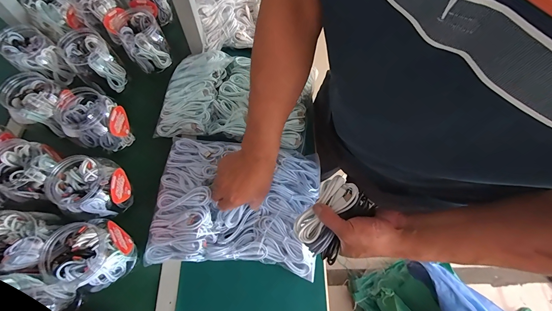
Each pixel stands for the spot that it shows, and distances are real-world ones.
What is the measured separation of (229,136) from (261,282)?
0.33 m

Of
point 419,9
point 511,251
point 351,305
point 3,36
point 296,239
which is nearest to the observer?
point 419,9

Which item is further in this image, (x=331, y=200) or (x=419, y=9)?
(x=331, y=200)

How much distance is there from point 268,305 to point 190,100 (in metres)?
0.48

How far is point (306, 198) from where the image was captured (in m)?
0.57

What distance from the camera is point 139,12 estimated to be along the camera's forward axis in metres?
0.63

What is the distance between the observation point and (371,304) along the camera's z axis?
107.3 centimetres

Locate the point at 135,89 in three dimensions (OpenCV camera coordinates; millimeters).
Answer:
(-376, -176, 708)

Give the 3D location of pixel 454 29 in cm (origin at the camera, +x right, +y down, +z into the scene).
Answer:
(12.0, -8.5, 17.7)

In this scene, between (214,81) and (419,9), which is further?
(214,81)

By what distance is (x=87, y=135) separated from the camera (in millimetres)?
558

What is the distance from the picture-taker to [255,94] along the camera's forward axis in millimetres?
388

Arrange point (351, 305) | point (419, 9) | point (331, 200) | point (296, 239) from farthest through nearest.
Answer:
point (351, 305)
point (296, 239)
point (331, 200)
point (419, 9)

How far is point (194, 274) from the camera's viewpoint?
0.54 metres

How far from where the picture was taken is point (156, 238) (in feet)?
1.74

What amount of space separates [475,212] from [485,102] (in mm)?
186

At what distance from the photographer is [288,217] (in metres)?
0.55

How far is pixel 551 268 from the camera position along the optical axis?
0.27 meters

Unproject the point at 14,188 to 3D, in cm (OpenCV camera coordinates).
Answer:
(-47.4, 6.0, 47.8)

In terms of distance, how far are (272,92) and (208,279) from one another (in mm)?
404

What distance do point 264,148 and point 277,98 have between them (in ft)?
0.27

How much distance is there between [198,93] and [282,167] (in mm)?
273

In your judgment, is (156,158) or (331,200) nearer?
(331,200)
